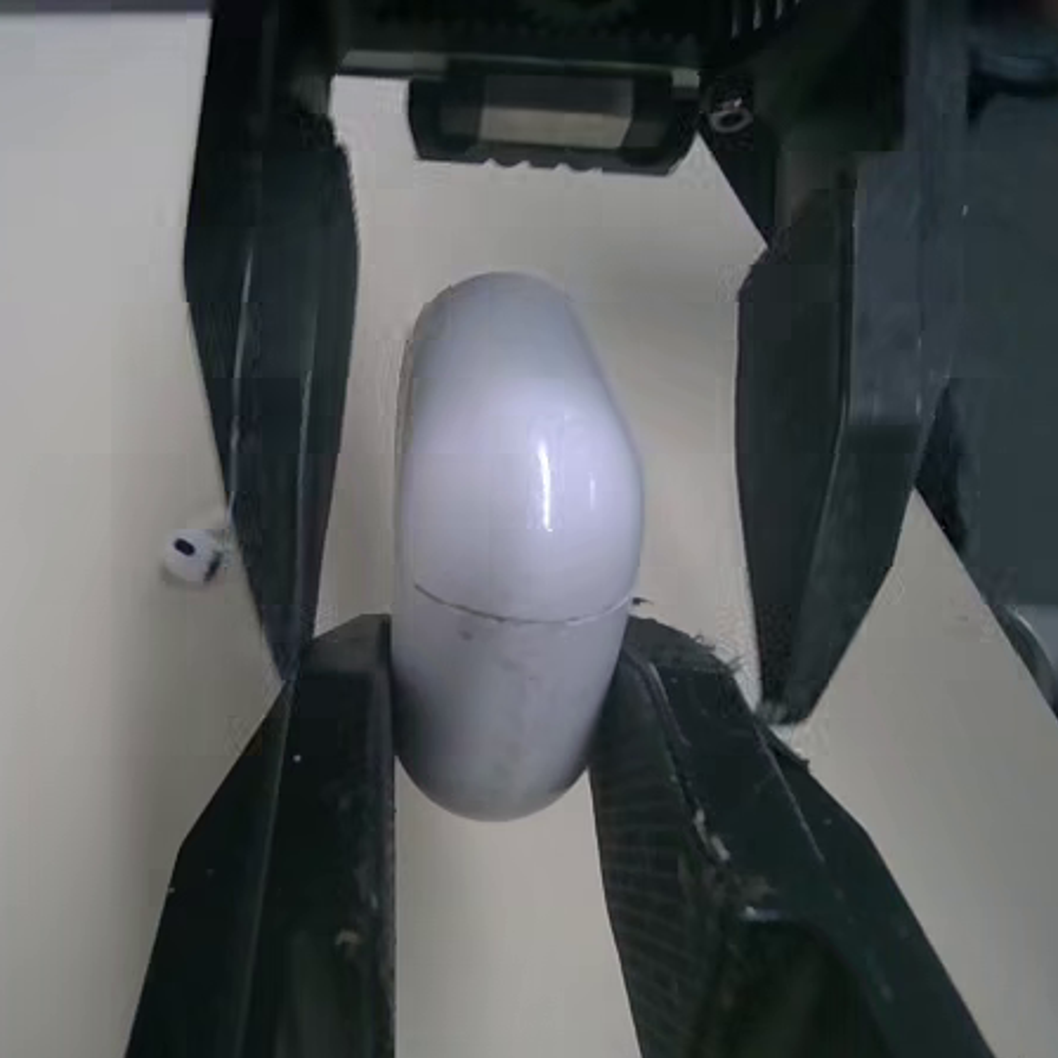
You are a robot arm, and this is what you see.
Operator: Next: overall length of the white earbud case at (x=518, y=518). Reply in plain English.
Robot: I'd guess 4.9 cm.
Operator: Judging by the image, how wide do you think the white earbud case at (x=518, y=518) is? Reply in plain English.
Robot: Just about 2.0 cm.
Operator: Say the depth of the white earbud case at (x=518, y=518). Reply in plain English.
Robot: Estimated at 7.0 cm.
